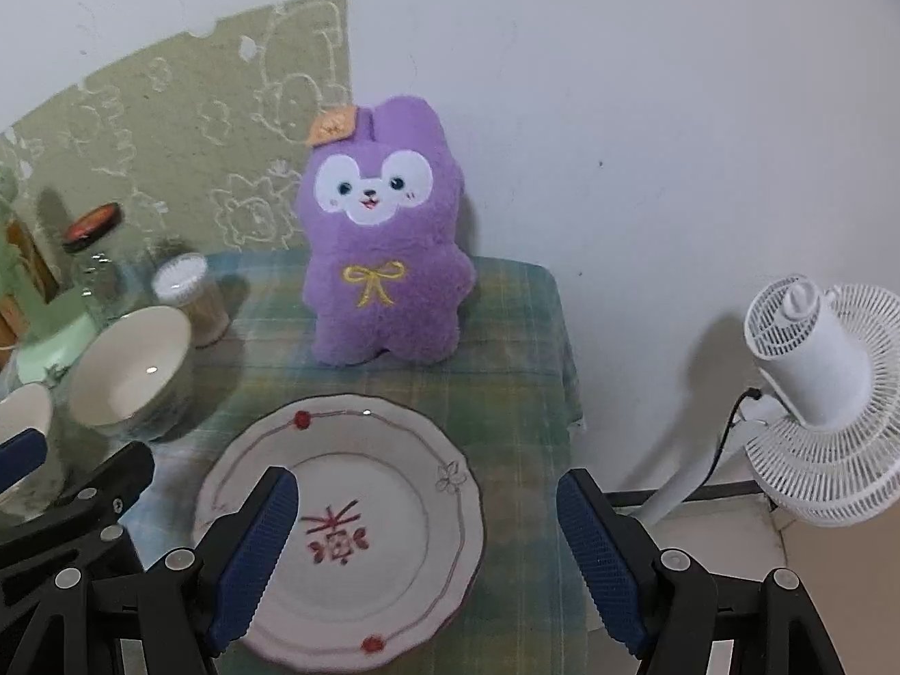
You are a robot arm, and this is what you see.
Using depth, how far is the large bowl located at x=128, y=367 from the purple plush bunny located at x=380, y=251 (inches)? Roughly 9.5 inches.
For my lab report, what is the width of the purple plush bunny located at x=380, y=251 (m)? roughly 0.117 meters
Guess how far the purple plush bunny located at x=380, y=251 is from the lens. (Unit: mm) About 292 millimeters.
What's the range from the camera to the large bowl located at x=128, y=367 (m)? Roughly 0.300 meters from the viewpoint.
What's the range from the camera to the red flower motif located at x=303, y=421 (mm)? It's 273 millimeters away.
